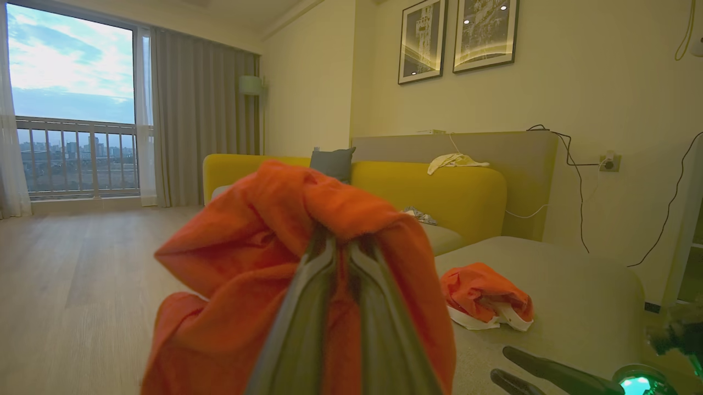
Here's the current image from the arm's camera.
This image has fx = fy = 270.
Q1. How far from the camera would you say the fabric seen at (247,264) is? Round it.
A1. I'd say 10 cm.

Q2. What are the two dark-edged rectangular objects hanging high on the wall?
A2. Framed pictures

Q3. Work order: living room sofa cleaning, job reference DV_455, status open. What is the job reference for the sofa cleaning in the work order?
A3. DV_455

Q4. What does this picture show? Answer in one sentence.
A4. A gripper holds up a crumpled orange cloth in a living room with a yellow and grey sofa, framed pictures on the wall and a window with a city view.

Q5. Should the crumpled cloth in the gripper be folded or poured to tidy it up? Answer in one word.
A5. Folded

